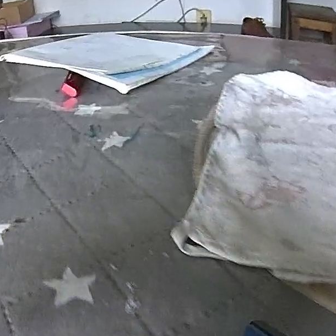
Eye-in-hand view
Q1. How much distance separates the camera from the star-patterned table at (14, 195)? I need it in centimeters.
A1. Roughly 26.3 centimeters.

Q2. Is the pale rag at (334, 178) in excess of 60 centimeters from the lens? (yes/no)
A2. No

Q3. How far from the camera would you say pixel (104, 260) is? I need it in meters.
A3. I'd estimate 0.209 meters.

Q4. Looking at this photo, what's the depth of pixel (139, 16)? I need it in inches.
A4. Looks like 94.2 inches.

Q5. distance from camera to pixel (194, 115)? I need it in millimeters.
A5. 357 millimeters from the camera.

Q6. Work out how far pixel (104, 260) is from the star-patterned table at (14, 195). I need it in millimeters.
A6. Roughly 93 millimeters.

